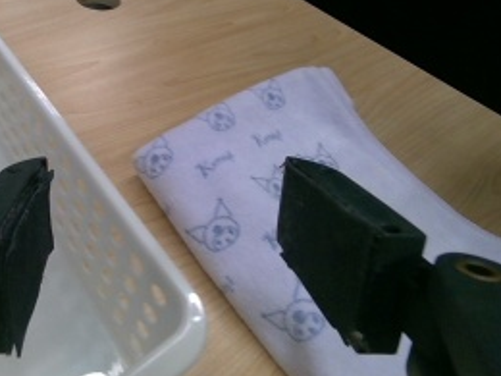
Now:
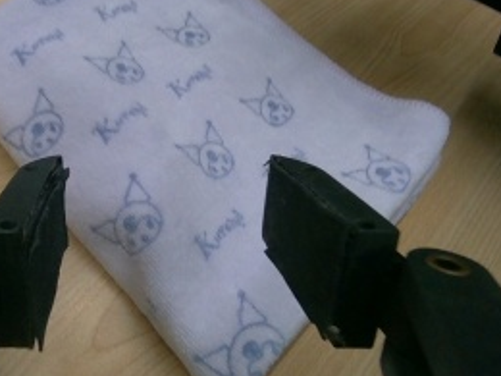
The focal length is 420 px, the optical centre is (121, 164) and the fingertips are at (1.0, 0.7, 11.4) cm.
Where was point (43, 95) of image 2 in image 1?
[222, 203]
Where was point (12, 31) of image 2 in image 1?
[195, 149]
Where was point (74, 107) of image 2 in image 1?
[247, 216]
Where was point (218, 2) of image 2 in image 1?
[342, 137]
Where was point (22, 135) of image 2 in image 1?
[204, 233]
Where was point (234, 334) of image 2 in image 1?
out of view
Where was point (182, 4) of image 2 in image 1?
[314, 136]
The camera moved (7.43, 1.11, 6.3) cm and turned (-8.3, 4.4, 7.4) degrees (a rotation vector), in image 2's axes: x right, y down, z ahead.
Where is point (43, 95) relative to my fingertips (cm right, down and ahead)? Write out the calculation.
Same point in image 1: (222, 203)
Lens distortion: small
Corrected for the turn = (222, 203) rotated by (8.3, -4.4, -7.4) degrees = (189, 131)
Parallax in x = 189 - 43 = 146 px
Pixels from centre = 189 - 121 = 68 px
Depth = (focal length * move right - pixels from centre * move ahead) / parallax = (420 * 7.43 - 68 * 6.3) / 146 = (3120.6 - 428.4) / 146 = 2692.2 / 146 = 18.4 cm
Right of the camera = (x - centre x) * depth / focal length = (43 - 121) * 18.4 / 420 = -3.4 cm
Down from the camera = (y - centre y) * depth / focal length = (95 - 164) * 18.4 / 420 = -3.0 cm
Offset = (right, down, depth) - fingertips = (-3.4, -3.0, 18.4) - (1.0, 0.7, 11.4) = (-4.4, -3.7, 7.0) cm
Between the fingers? no
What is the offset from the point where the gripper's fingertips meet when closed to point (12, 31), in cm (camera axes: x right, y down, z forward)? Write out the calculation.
Same point in image 1: (195, 149)
Lens distortion: small
Corrected for the turn = (195, 149) rotated by (8.3, -4.4, -7.4) degrees = (157, 80)
Parallax in x = 157 - 12 = 145 px
Pixels from centre = 157 - 121 = 36 px
Depth = (focal length * move right - pixels from centre * move ahead) / parallax = (420 * 7.43 - 36 * 6.3) / 145 = (3120.6 - 226.8) / 145 = 2893.8 / 145 = 20.0 cm
Right of the camera = (x - centre x) * depth / focal length = (12 - 121) * 20.0 / 420 = -5.2 cm
Down from the camera = (y - centre y) * depth / focal length = (31 - 164) * 20.0 / 420 = -6.3 cm
Offset = (right, down, depth) - fingertips = (-5.2, -6.3, 20.0) - (1.0, 0.7, 11.4) = (-6.2, -7.0, 8.6) cm
Between the fingers? no
